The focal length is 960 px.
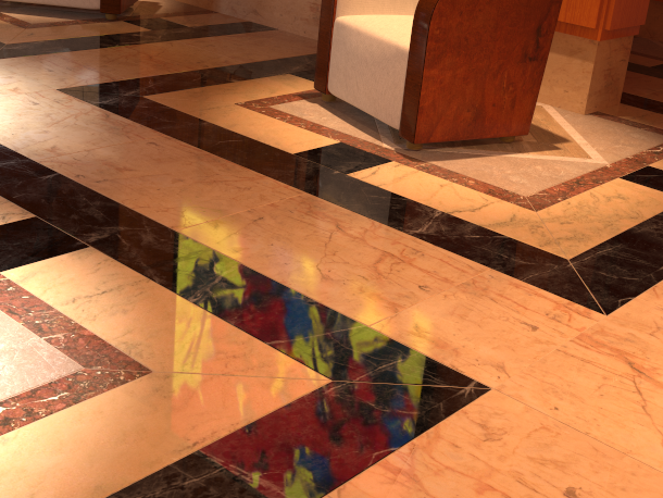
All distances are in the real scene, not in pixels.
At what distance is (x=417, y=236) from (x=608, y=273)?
51 cm

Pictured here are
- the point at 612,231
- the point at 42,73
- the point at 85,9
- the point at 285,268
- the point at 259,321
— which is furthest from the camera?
the point at 85,9

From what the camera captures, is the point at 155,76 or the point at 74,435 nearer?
the point at 74,435

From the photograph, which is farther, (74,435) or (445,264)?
(445,264)

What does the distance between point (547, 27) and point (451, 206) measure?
0.91 meters

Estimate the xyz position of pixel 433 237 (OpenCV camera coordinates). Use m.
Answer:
(0.28, -0.03, 2.64)

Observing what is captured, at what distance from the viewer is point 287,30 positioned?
16.7 feet

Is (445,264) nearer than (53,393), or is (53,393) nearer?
(53,393)

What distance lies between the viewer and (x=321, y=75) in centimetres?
379

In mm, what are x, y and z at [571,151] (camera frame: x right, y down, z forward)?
(887, -360, 3535)

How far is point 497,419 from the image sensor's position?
1842 millimetres

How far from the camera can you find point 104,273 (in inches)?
88.7

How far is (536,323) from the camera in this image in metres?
2.22

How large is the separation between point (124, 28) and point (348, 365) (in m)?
3.27

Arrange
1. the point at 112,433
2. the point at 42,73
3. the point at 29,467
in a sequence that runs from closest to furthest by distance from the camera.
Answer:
the point at 29,467 → the point at 112,433 → the point at 42,73

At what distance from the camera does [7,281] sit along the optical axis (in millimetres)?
2172

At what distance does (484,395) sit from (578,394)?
0.20 metres

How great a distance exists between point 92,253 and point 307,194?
0.74 m

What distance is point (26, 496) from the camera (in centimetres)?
152

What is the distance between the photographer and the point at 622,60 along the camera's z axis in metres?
4.17

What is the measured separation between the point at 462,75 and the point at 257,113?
0.80m

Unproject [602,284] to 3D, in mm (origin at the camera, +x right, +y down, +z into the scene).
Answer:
(695, 90, 2461)

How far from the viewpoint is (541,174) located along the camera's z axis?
325 centimetres
